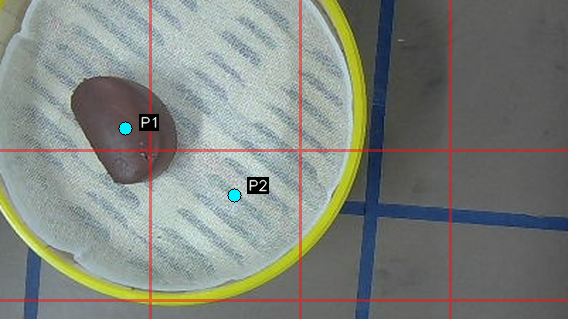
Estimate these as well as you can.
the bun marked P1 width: 0.05m
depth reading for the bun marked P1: 0.36m
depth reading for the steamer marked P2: 0.40m
